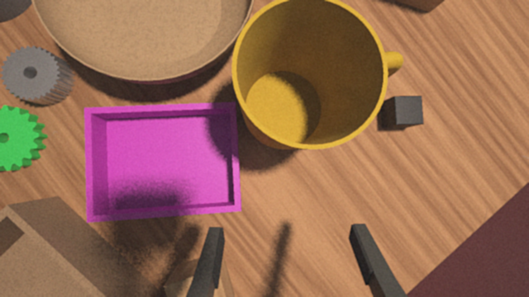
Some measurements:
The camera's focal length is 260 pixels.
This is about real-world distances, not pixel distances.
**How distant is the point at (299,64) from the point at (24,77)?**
approx. 195 millimeters

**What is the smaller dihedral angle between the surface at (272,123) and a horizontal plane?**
approx. 0 deg

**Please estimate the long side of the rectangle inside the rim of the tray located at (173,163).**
approx. 94 millimeters

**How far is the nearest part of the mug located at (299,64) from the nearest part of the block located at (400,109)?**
approx. 26 millimeters

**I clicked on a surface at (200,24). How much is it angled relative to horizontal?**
approx. 0 deg

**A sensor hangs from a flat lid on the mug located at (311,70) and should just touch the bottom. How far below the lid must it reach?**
approx. 85 millimeters

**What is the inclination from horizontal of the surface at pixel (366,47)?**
approx. 87 deg

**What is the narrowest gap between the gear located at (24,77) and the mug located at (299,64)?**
approx. 129 millimeters

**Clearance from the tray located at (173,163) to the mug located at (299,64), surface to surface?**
approx. 4 millimeters

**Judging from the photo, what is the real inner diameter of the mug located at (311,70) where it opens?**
approx. 72 millimeters

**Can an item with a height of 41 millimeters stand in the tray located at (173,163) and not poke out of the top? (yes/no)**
no

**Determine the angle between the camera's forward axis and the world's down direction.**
approx. 6 deg

